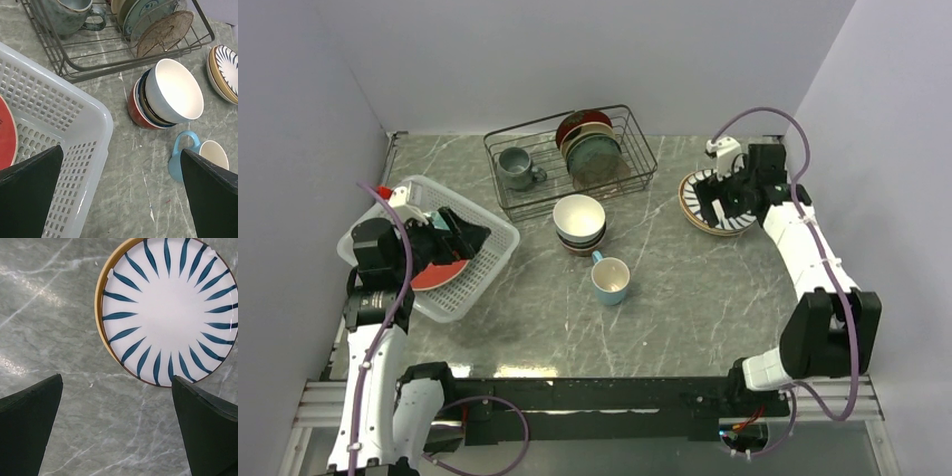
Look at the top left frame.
Operator: How far is the bin near [56, 106] from where the picture was taken? (Unit: cm)
Robot: 30.5cm.
Operator: How far apart sideways are the gripper tips and the bin near [56, 106], and in what direction? (Unit: cm)
Robot: Left 10.3cm.
